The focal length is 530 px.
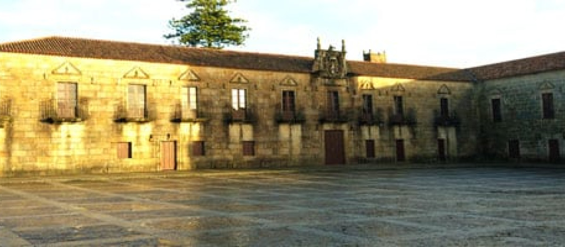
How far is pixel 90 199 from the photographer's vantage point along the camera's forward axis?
14.9 m

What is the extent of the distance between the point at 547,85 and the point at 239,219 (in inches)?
1233

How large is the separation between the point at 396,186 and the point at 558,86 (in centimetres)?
2138

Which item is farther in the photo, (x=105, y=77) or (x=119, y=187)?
(x=105, y=77)

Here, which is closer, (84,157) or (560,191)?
(560,191)

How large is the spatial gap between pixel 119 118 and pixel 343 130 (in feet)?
48.4

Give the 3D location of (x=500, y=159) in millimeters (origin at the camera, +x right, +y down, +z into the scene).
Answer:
(16030, 2669, 38750)

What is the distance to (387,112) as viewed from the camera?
37.2m

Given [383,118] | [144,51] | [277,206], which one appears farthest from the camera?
[383,118]

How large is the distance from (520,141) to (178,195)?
29.1 m

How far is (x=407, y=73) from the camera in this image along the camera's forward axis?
3922 centimetres

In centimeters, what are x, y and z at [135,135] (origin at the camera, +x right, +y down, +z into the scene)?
(-803, 64, 2872)

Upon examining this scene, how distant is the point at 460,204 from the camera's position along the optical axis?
12.8 meters

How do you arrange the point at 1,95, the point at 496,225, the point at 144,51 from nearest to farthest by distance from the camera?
the point at 496,225
the point at 1,95
the point at 144,51

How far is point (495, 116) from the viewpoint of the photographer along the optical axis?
3938cm

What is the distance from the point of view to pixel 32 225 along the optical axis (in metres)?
9.80

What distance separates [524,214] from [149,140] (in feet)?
72.4

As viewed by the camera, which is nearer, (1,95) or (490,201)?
(490,201)

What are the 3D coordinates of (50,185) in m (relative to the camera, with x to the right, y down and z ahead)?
(-9.09, 2.43, 20.59)

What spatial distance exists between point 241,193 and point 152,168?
13971 millimetres

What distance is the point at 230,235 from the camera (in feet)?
27.7

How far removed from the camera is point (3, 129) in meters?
25.4

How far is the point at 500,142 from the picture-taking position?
3884 centimetres
